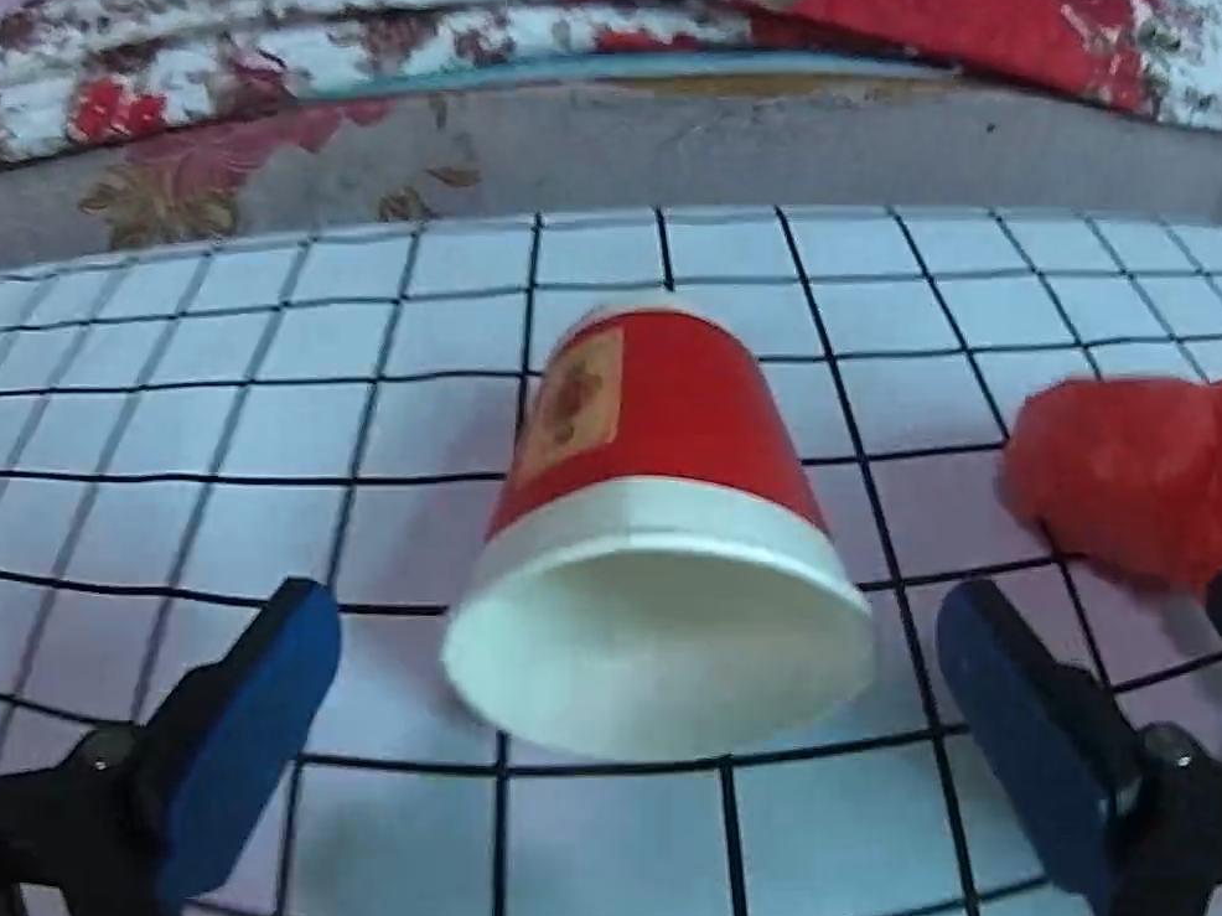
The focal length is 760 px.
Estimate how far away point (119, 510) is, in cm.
18.3
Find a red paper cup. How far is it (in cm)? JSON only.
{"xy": [657, 501], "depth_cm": 10.6}
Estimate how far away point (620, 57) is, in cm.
30.3
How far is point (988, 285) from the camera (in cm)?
24.6
